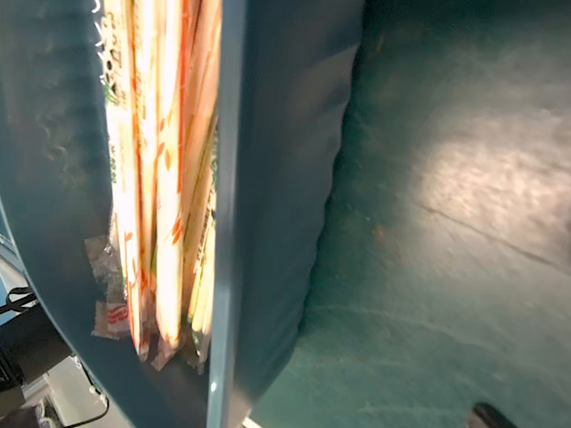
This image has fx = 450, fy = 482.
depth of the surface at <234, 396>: 13.8 centimeters
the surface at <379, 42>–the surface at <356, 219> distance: 5.4 centimeters
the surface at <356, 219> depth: 15.4 centimeters
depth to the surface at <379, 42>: 12.5 centimeters
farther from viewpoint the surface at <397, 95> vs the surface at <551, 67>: the surface at <397, 95>
